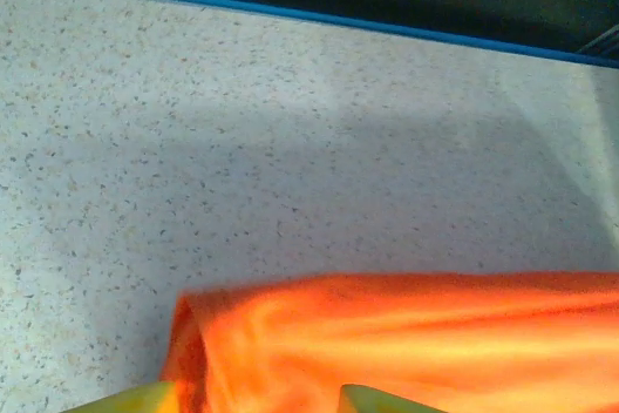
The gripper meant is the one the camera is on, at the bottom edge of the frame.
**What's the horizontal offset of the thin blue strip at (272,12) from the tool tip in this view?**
1.0 centimeters to the right or so.

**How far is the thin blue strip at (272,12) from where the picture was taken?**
Roughly 38.0 centimeters.

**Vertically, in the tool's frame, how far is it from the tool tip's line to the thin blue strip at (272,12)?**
Around 7.1 centimeters up, I think.

